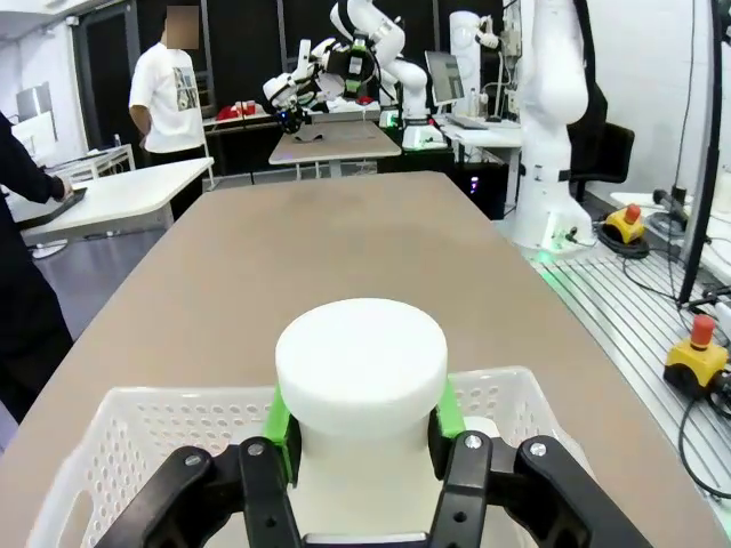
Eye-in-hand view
From where the camera stands, is the white cap at (360, 360) or pixel (10, 224) closer? -> white cap at (360, 360)
I need to know if pixel (613, 67) is closer than 1400 millimetres to the camera. -> No
Which is closer to where the photo was taken from, pixel (687, 77) or pixel (5, 274)? -> pixel (5, 274)
Camera distance of pixel (637, 195)? (in millimeters) -> 1081
Pixel (596, 518) vs pixel (56, 55): is the first one farther from the camera? -> No
Please give distance of pixel (5, 274) from the white cap at (360, 360). (in millimeters) -> 1073
Q: distance between pixel (10, 224) and pixel (596, 518)? (in millimeters) -> 1186
Checking: how far is pixel (637, 195) from pixel (613, 67)? (in millimeters) -> 2446
